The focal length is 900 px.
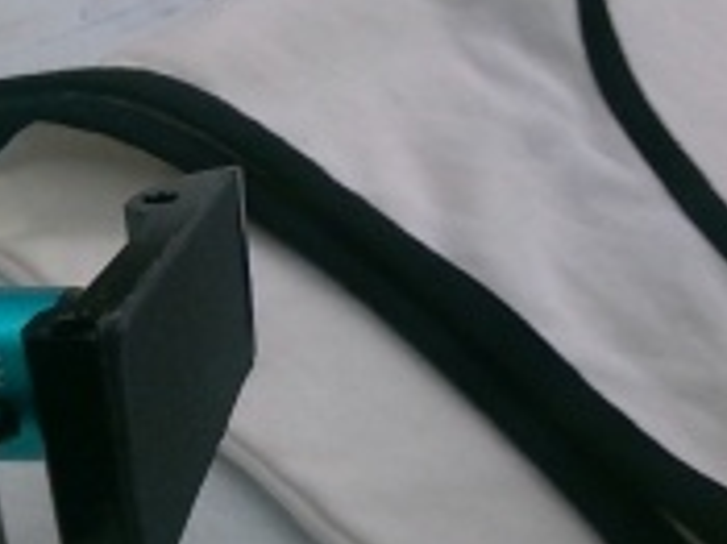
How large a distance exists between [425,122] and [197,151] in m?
0.048

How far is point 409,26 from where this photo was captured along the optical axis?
0.209 metres

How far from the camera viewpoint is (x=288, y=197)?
0.168m

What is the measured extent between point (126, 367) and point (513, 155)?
0.124 m

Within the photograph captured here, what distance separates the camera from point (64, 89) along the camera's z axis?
17.1 centimetres

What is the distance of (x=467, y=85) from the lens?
0.197 meters

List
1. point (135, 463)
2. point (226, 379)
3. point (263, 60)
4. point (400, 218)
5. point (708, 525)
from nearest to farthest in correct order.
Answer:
point (135, 463), point (226, 379), point (708, 525), point (400, 218), point (263, 60)

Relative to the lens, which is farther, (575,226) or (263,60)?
(263,60)

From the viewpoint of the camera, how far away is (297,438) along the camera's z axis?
0.140m

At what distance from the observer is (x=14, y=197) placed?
165mm

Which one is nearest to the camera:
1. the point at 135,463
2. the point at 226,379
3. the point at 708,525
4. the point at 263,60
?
the point at 135,463

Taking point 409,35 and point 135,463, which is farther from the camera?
point 409,35

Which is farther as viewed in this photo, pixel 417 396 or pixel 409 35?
pixel 409 35

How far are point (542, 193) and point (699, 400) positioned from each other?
5.1cm

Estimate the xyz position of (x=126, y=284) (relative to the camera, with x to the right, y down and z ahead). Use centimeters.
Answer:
(-2.0, 0.1, 7.8)

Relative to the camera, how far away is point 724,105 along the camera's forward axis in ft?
0.661

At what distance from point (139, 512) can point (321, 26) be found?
0.490ft

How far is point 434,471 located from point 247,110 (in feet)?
0.279

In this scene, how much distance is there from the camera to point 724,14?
22.6 centimetres

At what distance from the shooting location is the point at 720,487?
5.41 inches

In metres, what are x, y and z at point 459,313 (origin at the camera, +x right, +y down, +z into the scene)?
(0.017, 0.007, 0.155)

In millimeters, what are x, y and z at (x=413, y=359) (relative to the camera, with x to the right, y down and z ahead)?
(9, 14, 151)

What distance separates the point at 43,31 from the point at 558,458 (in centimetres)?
13.9
